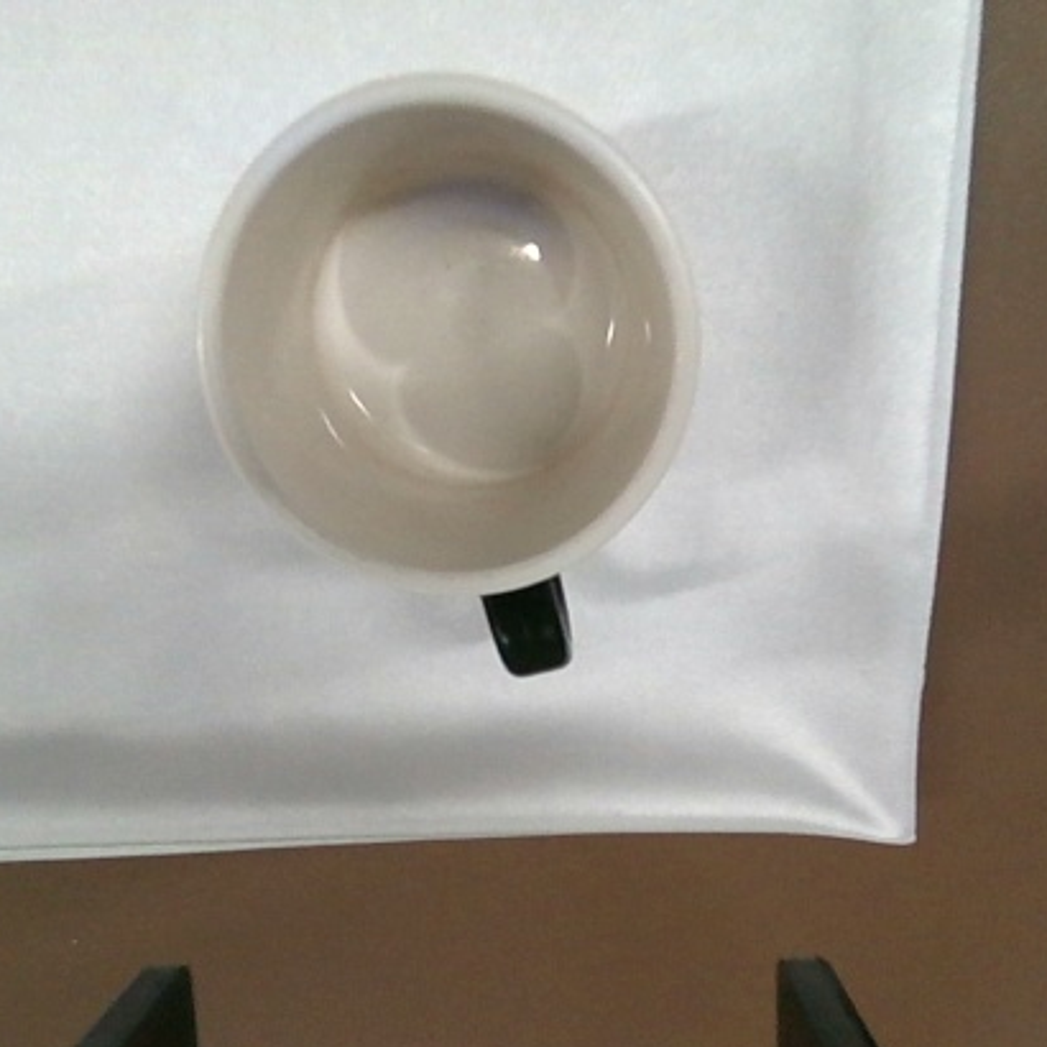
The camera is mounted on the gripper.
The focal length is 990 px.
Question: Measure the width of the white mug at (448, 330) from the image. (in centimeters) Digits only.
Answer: 9.8

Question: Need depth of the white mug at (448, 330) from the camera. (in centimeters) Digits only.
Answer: 26.2

